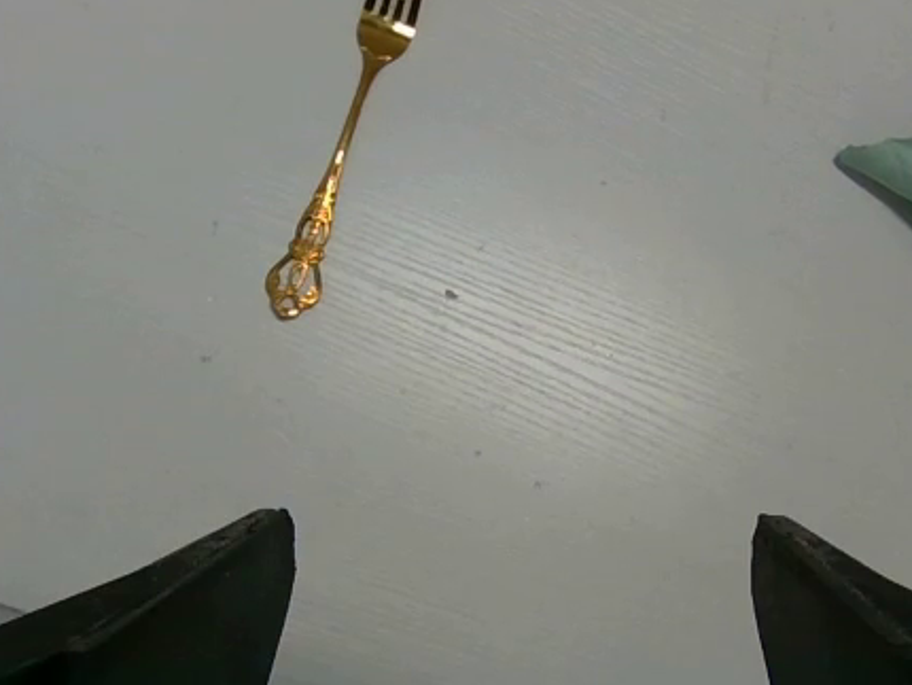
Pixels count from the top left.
The left-right offset of the gold fork @ (387,26) with respect to the end effector is 7.8 centimetres left.
The fingertips would draw even with the gold fork @ (387,26) after a forward move of 33.9 centimetres.
